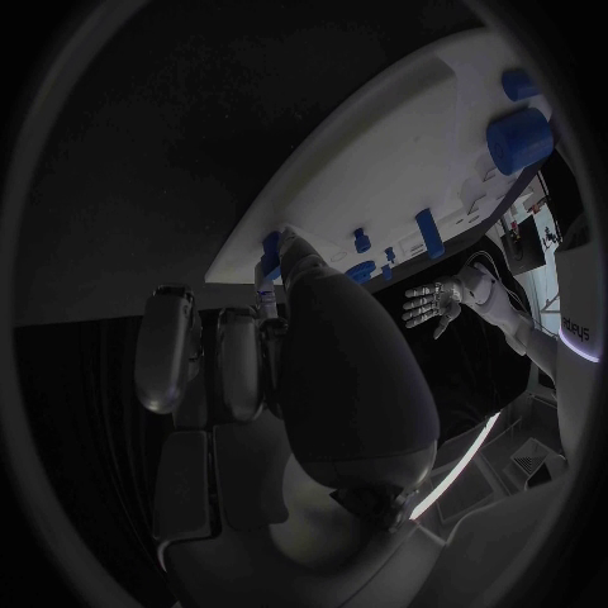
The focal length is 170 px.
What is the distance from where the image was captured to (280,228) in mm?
125

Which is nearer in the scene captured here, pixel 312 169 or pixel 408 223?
pixel 312 169

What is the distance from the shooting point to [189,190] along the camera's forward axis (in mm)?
75

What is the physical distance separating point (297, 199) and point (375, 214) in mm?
71

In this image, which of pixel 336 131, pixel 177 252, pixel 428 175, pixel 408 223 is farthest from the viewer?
pixel 408 223

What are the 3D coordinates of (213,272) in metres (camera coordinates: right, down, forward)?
(-0.085, -0.023, 0.151)

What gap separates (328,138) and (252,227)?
0.070 m

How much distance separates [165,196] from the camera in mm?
70

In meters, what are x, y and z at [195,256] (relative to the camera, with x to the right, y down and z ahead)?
(-0.090, -0.032, 0.128)

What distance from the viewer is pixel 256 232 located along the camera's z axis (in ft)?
0.395

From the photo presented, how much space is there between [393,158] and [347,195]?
3.2cm

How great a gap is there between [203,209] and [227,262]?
0.184ft

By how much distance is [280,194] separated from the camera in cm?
8.8

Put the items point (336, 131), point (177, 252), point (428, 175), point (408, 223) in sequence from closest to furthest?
point (336, 131), point (428, 175), point (177, 252), point (408, 223)

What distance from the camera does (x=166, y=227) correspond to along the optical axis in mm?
88

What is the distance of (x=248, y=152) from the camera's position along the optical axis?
0.071m

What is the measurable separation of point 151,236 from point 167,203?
3.1 cm

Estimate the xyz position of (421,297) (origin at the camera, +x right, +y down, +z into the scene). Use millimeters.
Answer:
(353, -13, 423)

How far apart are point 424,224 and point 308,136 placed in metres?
0.127

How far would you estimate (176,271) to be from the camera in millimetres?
135

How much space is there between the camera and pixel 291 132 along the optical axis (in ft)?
0.222

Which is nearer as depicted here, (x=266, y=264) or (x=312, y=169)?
(x=312, y=169)

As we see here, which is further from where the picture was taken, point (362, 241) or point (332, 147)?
point (362, 241)
